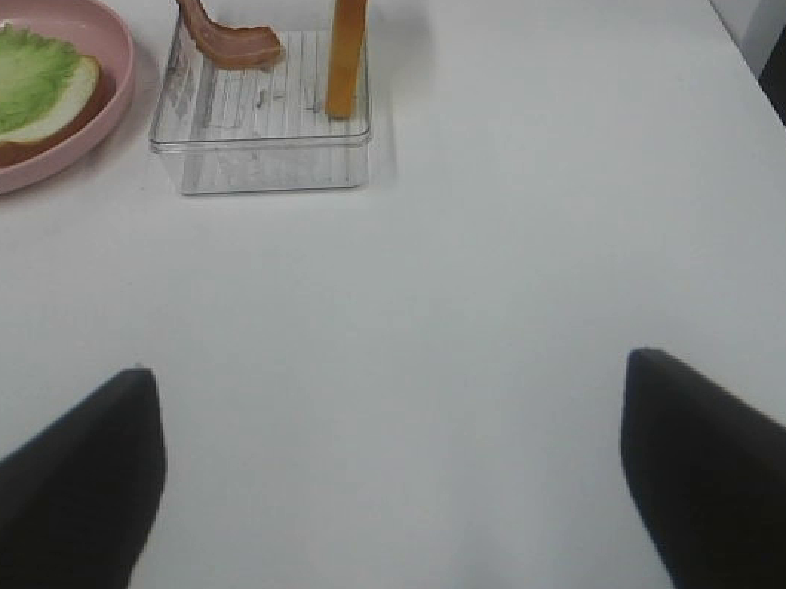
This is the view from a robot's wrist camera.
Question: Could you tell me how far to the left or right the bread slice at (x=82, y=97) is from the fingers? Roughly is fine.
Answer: left 19 centimeters

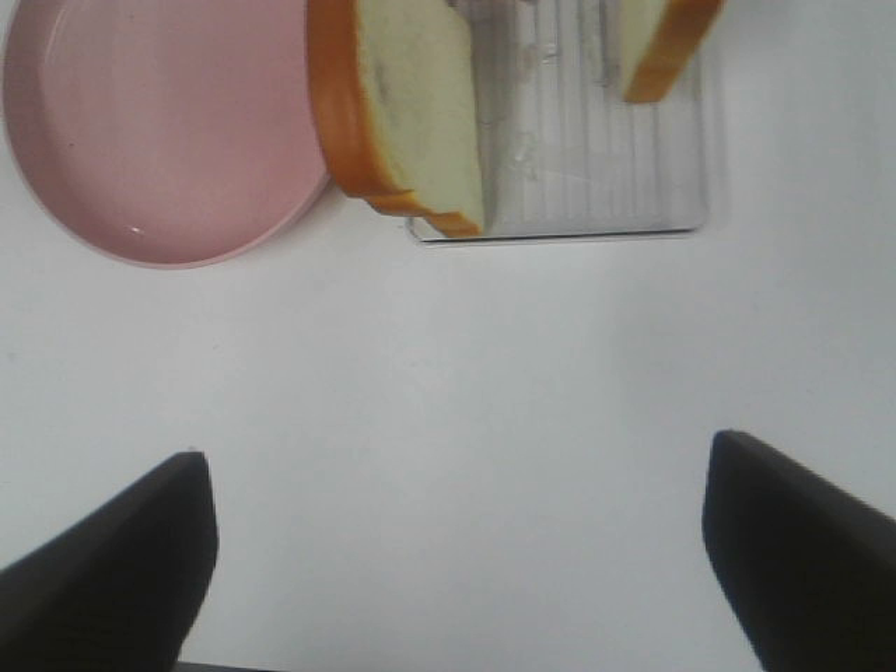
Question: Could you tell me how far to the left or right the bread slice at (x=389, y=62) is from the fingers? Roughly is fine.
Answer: left 2 centimeters

